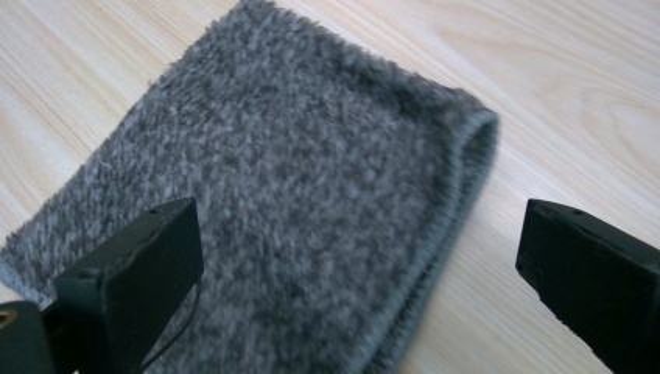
<question>State how much farther from the camera the spot at pixel x=575, y=38 is than the spot at pixel x=385, y=108. I need it in m. Return JSON.</question>
<answer>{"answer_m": 0.029}</answer>
<question>Between the spot at pixel x=584, y=19 and the spot at pixel x=265, y=144, which is nearer the lens? Return JSON.</question>
<answer>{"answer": "spot at pixel x=265, y=144"}</answer>
<question>how far away is the spot at pixel x=28, y=278 from the camera in this shot
I need it in m. Return JSON.</question>
<answer>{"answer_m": 0.122}</answer>
